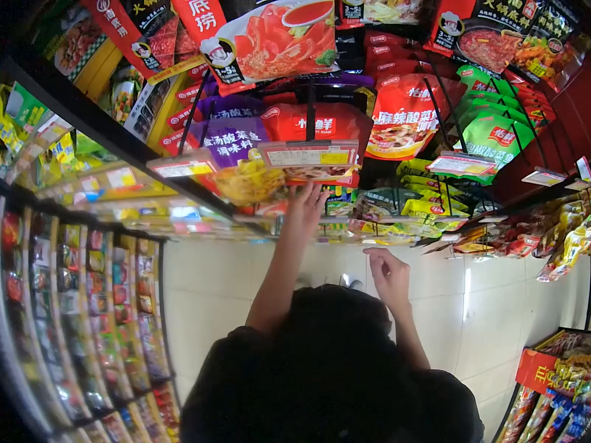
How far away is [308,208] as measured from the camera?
0.533m

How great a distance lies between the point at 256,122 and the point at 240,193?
0.546 ft

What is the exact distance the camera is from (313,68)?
21.2cm

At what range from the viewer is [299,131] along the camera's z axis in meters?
0.337

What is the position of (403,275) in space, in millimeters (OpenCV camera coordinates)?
(201, 103, 384)

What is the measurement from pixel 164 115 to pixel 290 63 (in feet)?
0.927

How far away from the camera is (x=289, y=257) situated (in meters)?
0.459

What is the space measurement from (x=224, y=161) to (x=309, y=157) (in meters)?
0.213

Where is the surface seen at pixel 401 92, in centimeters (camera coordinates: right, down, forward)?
(17.7, -22.2, 31.3)

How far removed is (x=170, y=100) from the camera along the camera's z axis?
34.9 cm

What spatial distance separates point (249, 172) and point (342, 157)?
238mm

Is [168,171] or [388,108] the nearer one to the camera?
[168,171]

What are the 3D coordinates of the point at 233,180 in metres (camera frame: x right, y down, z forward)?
(-0.125, -0.082, 0.439)

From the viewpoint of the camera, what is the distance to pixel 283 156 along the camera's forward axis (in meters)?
0.236

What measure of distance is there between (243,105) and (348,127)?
0.179 metres

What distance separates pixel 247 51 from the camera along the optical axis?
180 mm

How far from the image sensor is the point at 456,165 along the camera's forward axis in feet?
0.689

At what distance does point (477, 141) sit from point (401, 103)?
18.4 cm

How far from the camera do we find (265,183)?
1.529 feet

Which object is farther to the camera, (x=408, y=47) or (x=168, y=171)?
(x=408, y=47)
